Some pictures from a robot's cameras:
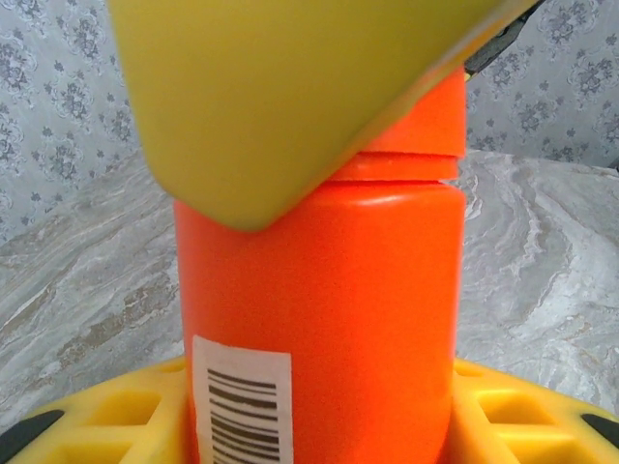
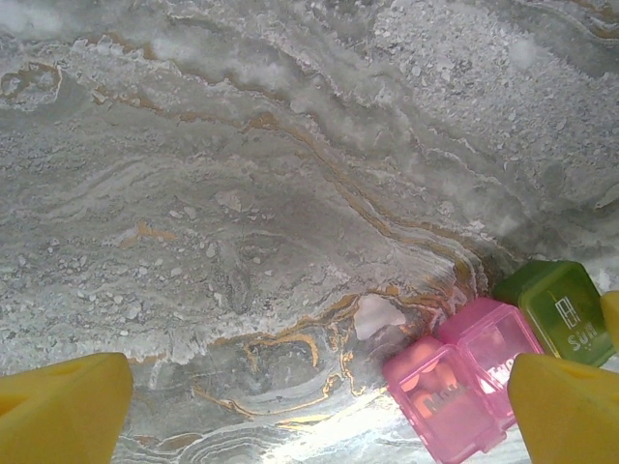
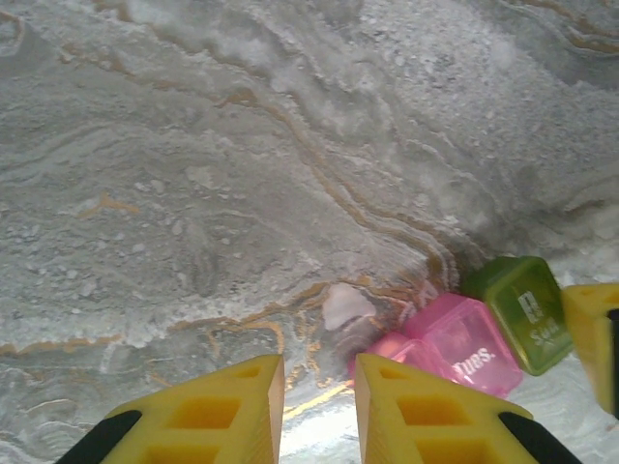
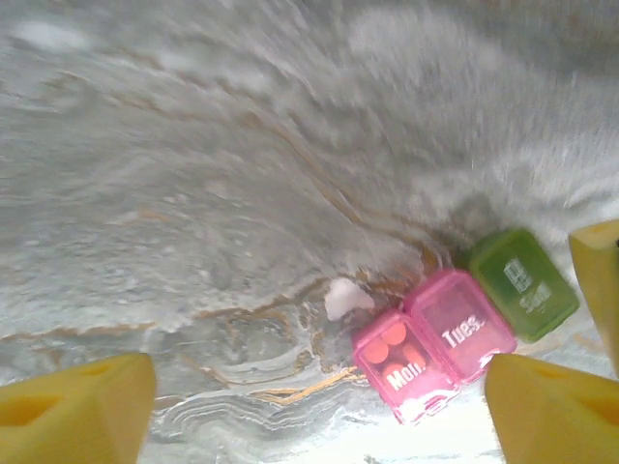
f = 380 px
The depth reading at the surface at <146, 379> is 3 in.
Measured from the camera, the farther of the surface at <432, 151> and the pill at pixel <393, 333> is the surface at <432, 151>.
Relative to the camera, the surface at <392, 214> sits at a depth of 7 in.
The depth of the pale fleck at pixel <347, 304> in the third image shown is 6 in.
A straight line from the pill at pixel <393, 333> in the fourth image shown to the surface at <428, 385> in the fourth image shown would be 1 in long.
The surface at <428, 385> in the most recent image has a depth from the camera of 6 in.
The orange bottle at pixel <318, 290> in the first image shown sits 2 in from the camera.
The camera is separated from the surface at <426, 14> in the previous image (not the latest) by 6 in.
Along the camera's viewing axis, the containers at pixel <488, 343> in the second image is 5 in out.
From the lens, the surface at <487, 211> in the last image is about 7 in away.
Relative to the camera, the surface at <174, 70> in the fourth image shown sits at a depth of 7 in.
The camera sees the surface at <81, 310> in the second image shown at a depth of 6 in.
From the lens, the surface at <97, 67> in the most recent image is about 7 in away.
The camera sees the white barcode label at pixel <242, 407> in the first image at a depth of 2 in.
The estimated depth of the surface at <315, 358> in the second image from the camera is 6 in.
